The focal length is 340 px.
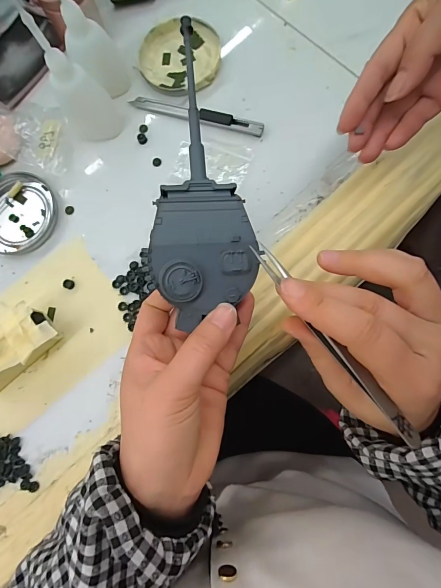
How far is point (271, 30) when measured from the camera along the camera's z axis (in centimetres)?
32.9

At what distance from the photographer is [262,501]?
289 mm

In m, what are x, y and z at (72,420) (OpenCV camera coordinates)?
(-0.125, 0.107, 0.284)

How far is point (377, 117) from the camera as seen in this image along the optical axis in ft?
0.756

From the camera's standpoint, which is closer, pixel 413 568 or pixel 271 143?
pixel 413 568

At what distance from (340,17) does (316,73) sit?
83 millimetres

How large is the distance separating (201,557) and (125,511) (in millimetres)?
93

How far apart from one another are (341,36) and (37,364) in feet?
1.393

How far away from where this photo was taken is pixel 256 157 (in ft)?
1.005

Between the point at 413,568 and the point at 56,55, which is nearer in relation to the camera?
the point at 413,568

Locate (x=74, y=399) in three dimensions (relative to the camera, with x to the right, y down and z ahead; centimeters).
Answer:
(-12.5, 9.0, 28.9)

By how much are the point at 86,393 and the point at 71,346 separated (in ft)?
0.142

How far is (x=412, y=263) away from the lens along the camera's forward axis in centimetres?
16.4

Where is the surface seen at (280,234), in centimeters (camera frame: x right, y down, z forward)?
(5.1, -5.0, 28.8)

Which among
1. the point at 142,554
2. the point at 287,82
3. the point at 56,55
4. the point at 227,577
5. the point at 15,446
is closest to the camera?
the point at 142,554

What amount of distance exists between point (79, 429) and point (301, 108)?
13.47 inches

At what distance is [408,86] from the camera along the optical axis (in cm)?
20.9

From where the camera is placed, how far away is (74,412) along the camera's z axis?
0.938 feet

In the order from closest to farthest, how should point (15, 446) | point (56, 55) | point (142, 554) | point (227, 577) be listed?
point (142, 554) → point (227, 577) → point (56, 55) → point (15, 446)

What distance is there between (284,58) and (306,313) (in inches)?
11.11

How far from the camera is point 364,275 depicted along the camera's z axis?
0.176 meters

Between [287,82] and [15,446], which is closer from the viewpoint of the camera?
[15,446]

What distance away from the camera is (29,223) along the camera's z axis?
0.318 m
